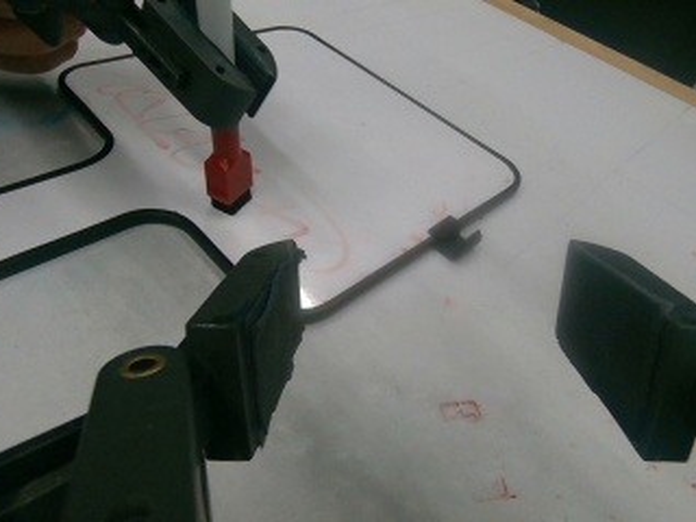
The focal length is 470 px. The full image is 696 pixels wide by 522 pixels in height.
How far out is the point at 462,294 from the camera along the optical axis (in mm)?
192

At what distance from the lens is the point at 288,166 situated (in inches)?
9.03

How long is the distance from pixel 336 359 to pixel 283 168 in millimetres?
104

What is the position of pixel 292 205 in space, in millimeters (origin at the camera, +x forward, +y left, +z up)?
(213, 24, 25)

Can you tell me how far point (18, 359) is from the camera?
154 mm

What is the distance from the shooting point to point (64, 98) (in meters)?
0.24

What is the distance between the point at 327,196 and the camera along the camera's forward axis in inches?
8.63

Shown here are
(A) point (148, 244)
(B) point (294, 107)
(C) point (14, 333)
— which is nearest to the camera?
(C) point (14, 333)

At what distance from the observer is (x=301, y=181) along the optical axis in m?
0.22

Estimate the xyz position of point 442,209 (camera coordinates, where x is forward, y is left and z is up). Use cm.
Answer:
(22.4, -4.6, 2.4)

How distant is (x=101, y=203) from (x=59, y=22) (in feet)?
0.21

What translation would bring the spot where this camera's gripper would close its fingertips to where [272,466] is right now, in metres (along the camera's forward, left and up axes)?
(0.029, 0.041, -0.053)

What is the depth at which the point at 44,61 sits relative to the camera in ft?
0.72

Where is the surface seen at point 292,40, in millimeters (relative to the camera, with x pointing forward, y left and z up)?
(319, 36, 147)

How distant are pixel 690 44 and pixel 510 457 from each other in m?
1.59

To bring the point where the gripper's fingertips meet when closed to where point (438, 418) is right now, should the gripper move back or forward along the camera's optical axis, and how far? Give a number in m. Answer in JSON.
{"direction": "forward", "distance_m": 0.044}

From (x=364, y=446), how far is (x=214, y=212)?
114 mm

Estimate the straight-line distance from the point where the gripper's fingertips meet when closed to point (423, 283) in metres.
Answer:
0.08

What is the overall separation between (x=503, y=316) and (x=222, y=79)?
13.4 centimetres

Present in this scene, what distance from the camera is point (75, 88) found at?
0.25m

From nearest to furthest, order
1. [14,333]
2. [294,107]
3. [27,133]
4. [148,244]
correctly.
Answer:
[14,333], [148,244], [27,133], [294,107]

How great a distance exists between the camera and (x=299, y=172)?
0.749 feet

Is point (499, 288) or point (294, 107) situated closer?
point (499, 288)

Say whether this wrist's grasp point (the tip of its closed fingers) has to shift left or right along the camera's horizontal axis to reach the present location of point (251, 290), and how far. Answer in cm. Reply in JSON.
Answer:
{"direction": "left", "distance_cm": 3.6}

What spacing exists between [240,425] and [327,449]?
7.8 centimetres

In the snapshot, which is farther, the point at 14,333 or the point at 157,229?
the point at 157,229

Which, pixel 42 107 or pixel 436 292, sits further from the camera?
pixel 42 107
